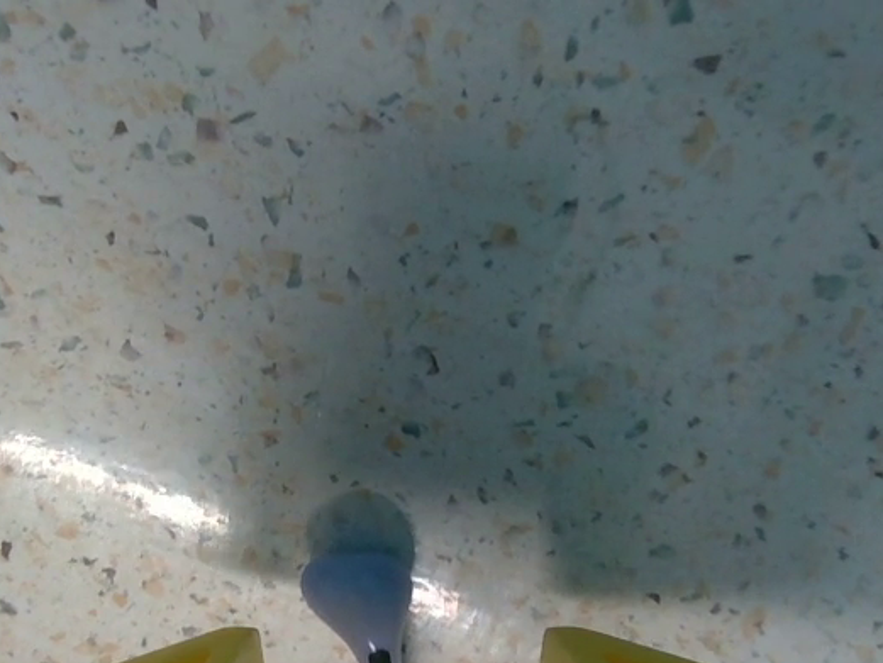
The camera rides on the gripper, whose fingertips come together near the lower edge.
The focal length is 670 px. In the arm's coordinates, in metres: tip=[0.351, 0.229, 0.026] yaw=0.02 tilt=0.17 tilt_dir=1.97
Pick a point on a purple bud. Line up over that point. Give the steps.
Purple bud: pixel (358, 585)
Going straight down, the gripper lands at: (400, 658)
Error right in the picture ≈ -0.006 m
Error up in the picture ≈ 0.009 m
Picture right, in the arm's axes = (cos(yaw), sin(yaw)) = (cos(0.02), sin(0.02)) = (1.000, 0.020)
Picture up, in the arm's axes = (-sin(yaw), cos(yaw)) = (-0.020, 1.000)
Move = error right · picture right + error up · picture up = -0.006 · (1.000, 0.020) + 0.009 · (-0.020, 1.000) = (-0.006, 0.009) m
New position = tip + move = (0.351, 0.229) + (-0.006, 0.009) = (0.345, 0.238) m
Length of the move = √((-0.006)² + 0.009²) = 0.011 m
Lined up already (within 0.02 m)? 0.011 < 0.02, so yes
